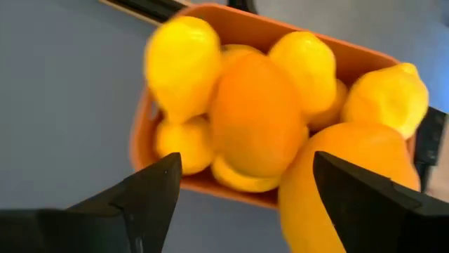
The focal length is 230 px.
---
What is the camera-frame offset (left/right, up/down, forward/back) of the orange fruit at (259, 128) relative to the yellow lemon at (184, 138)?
right by 5.0 centimetres / up by 0.7 centimetres / back by 3.1 centimetres
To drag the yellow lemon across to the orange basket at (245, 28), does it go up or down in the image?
up
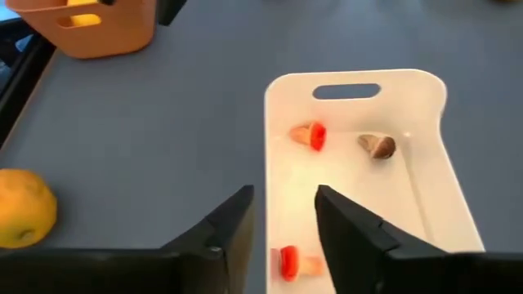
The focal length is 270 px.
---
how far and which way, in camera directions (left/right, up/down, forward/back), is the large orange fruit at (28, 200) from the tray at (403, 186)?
left by 32.1 centimetres / down by 0.7 centimetres / back by 2.9 centimetres
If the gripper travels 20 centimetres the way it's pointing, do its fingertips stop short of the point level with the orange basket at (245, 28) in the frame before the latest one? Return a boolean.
false
